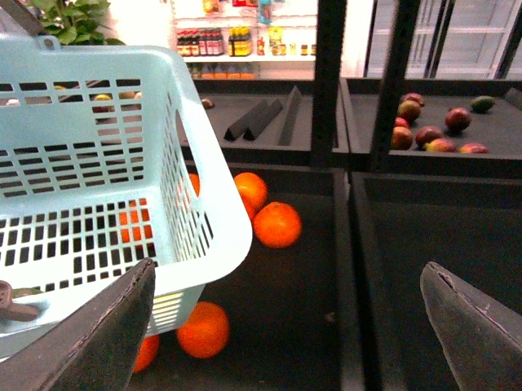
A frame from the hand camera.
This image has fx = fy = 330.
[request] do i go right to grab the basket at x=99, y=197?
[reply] No
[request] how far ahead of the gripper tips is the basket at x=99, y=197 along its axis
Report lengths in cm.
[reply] 30
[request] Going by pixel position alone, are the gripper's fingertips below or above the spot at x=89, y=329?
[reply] Above
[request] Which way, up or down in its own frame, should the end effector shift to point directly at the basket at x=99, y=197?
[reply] down
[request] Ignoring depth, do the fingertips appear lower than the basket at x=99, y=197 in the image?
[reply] Yes
